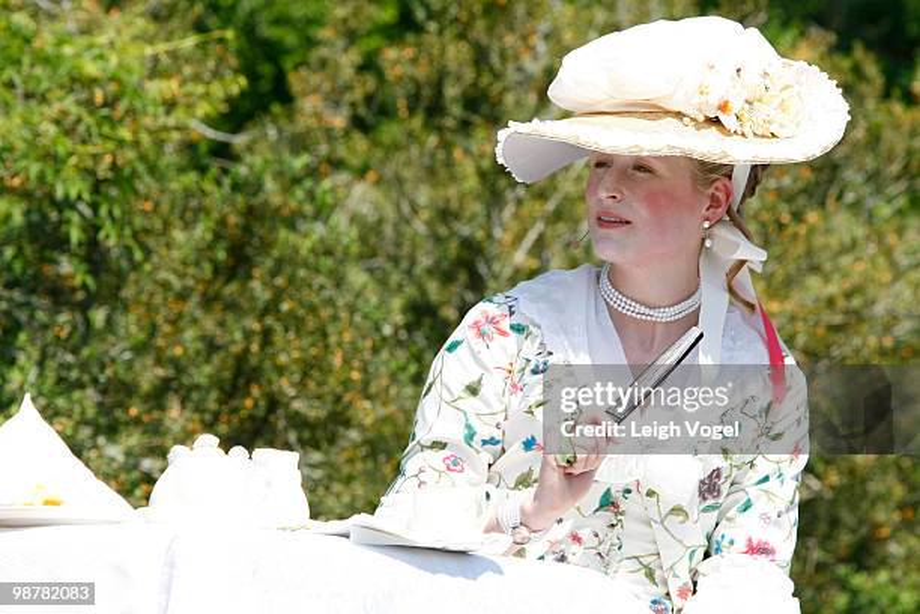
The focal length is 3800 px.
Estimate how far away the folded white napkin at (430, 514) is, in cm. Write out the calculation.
Endpoints: (361, 523), (483, 529)
True span ≈ 18.2 cm
Span in the image = sqrt((483 - 361)^2 + (529 - 523)^2) = 122 px
Distance = focal length * true span / span in the image = 3800 * 18.2 / 122 = 566.9 cm
